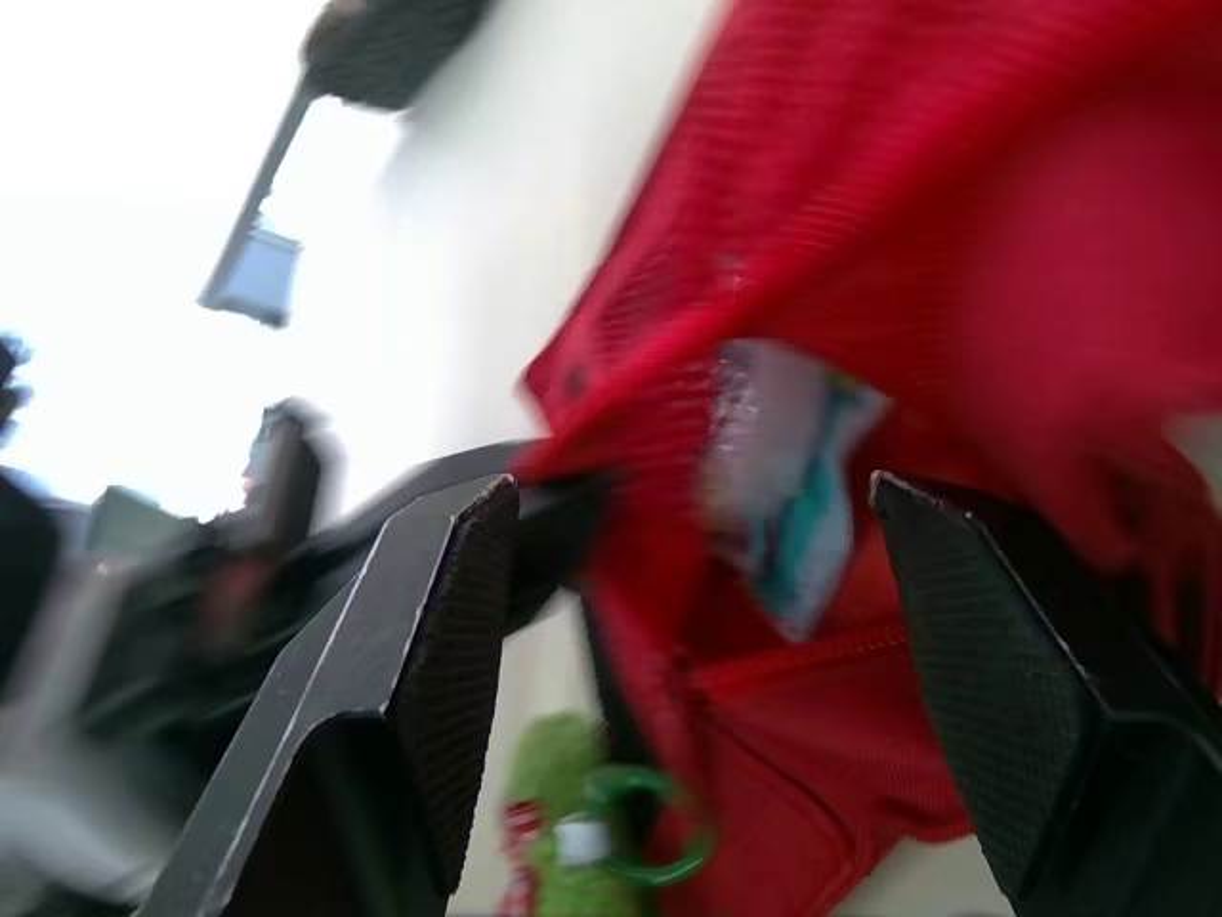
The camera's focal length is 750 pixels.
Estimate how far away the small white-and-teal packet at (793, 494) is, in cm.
12.2
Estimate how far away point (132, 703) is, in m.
0.122
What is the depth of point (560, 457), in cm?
12.8
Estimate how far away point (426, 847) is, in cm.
6.4
